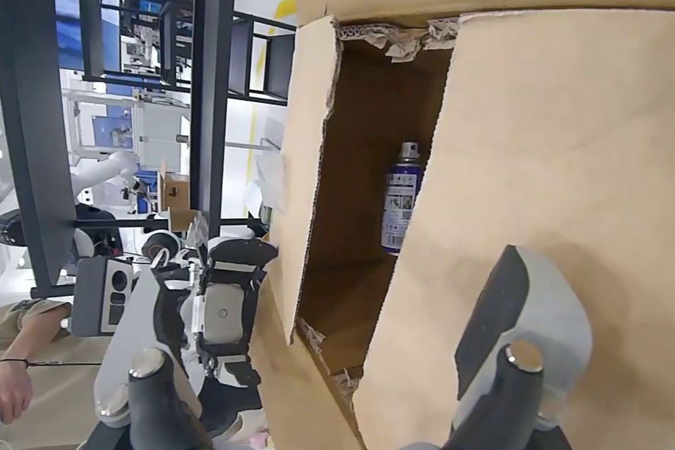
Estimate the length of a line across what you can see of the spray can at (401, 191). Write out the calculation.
Physical size ≈ 11.7 cm
Opposite edges: (390, 253), (410, 142)
Size in the image = √((410 − 390)² + (253 − 142)²) = 113 px
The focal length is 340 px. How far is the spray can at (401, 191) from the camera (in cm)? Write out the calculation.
Distance from the camera = focal length × physical size / size in the image = 340 × 11.7 / 113 = 35.2 cm
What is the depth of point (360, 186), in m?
0.345
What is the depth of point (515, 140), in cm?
11.5
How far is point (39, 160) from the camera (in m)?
0.607
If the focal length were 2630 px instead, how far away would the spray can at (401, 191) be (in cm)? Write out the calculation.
Distance from the camera = focal length × physical size / size in the image = 2630 × 11.7 / 113 = 272.3 cm
